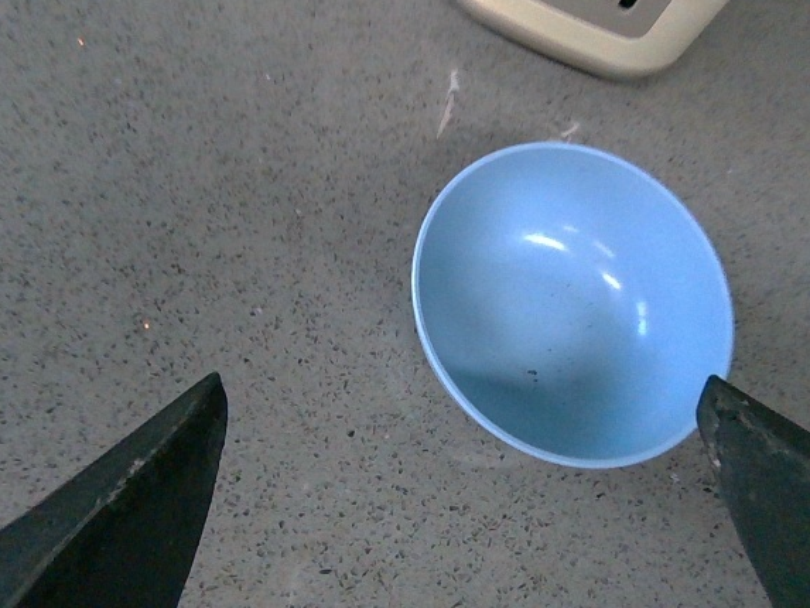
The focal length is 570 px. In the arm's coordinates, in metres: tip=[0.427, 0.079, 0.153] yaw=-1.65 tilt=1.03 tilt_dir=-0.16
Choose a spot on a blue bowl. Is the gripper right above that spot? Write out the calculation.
Blue bowl: pixel (571, 300)
Where the gripper would land: (367, 499)
Error right in the picture ≈ 0.096 m
Error up in the picture ≈ 0.094 m
Picture right, in the arm's axes = (cos(yaw), sin(yaw)) = (cos(-1.65), sin(-1.65)) = (-0.079, -0.997)
Picture up, in the arm's axes = (-sin(yaw), cos(yaw)) = (0.997, -0.079)
Move = error right × picture right + error up × picture up = 0.096 × (-0.079, -0.997) + 0.094 × (0.997, -0.079) = (0.086, -0.103) m
Goal = tip + move = (0.427, 0.079) + (0.086, -0.103) = (0.513, -0.024) m
Length of the move = √(0.086² + (-0.103)²) = 0.134 m
Lined up (within 0.02 m)? 0.134 ≥ 0.02, so no
